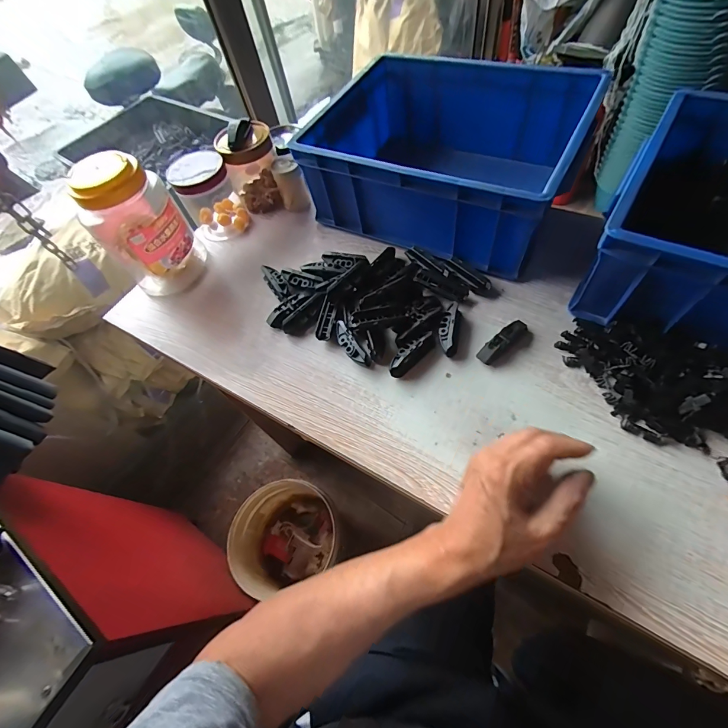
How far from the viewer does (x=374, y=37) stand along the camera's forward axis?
1.592 metres

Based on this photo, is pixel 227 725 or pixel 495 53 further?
pixel 495 53

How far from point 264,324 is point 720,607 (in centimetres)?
53.0

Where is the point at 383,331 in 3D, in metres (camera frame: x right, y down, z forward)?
(0.024, -0.040, 0.442)

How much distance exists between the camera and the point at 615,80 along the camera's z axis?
1.183 metres

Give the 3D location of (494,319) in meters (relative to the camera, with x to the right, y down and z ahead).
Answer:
(0.163, -0.055, 0.446)

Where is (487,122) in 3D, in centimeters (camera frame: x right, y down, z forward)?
(19.1, -37.1, 55.0)

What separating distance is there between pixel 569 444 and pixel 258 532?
2.957 ft

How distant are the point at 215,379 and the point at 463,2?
176.6 centimetres

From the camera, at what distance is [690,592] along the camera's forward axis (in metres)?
0.287

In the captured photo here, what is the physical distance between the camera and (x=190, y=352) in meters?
0.479

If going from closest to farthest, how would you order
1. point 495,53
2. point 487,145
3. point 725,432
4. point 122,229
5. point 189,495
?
1. point 725,432
2. point 122,229
3. point 487,145
4. point 189,495
5. point 495,53

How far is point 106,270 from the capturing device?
3.036 ft

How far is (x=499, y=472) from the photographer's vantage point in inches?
10.72

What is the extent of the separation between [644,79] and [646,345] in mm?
1274

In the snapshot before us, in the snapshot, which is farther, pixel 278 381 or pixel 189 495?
pixel 189 495

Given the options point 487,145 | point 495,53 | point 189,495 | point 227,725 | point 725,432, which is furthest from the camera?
point 495,53

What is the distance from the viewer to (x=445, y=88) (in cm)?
55.1

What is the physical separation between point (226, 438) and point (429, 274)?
988mm

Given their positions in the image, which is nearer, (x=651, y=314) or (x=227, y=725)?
(x=227, y=725)

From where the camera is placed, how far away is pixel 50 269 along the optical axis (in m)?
0.852

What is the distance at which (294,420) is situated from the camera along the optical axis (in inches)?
16.36

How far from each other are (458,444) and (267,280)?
1.135 ft
